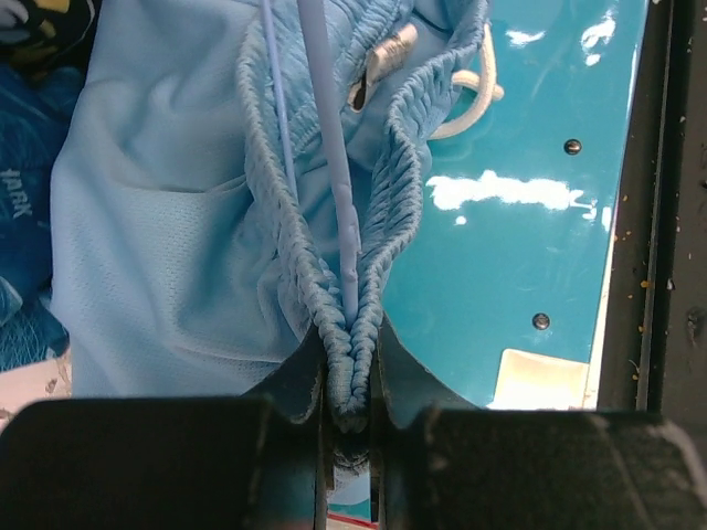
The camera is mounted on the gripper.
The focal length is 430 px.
Depth reading at pixel [663, 204] (cm)? Looking through the camera, pixel [663, 204] is about 23.6 cm away.
Which is the far one, pixel [343, 379] or pixel [38, 182]? Between pixel [343, 379] and pixel [38, 182], the more distant from the lens is pixel [38, 182].
How far from the camera would you say pixel [539, 392] is (cm)? Along the camera's viewing axis, pixel [539, 392] is 20.3 cm out.
Tell which is farther away: pixel [180, 339] or pixel [44, 327]. Ranking pixel [180, 339] and pixel [44, 327] by depth, the farther comes out as pixel [44, 327].
What's the depth to pixel [662, 506] (cm)? Seen from the camera, pixel [662, 506] lies at a depth of 2.9 cm.
How far is pixel [663, 204] from pixel [539, 392] (cm)? The straight-line distance between pixel [663, 204] and pixel [539, 392] is 12.9 cm.
What's the spatial distance between pixel [44, 327] and pixel [343, 379] (cm)? The Euclidean distance from pixel [44, 327] to pixel [343, 379] measures 21.9 cm.
